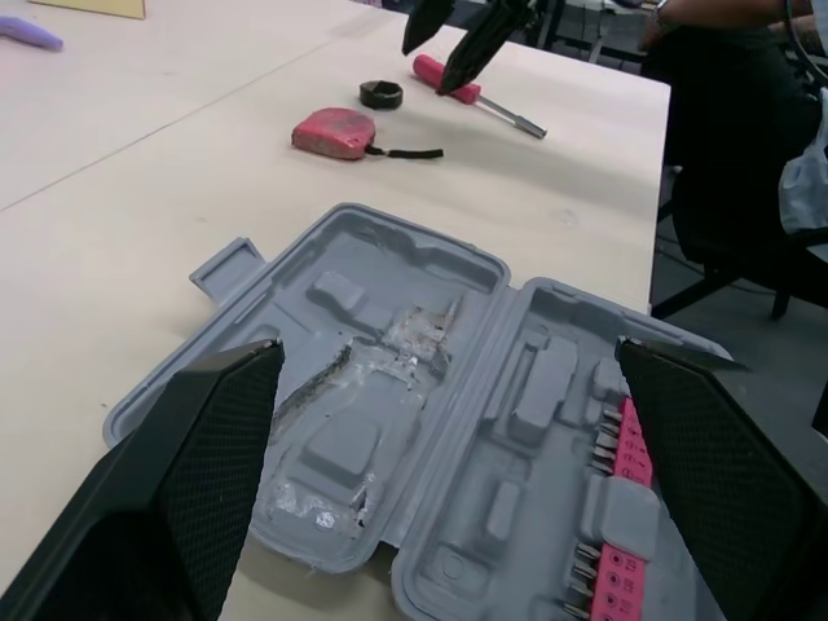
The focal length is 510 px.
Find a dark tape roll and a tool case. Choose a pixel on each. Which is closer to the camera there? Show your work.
Dark tape roll: pixel (381, 96), depth ≈ 48.3 cm
Tool case: pixel (458, 427), depth ≈ 22.5 cm
Comparison: 22.5 < 48.3
Closer to the camera: tool case
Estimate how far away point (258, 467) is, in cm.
9.0
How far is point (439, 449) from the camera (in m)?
0.217
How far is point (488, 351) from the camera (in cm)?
25.8
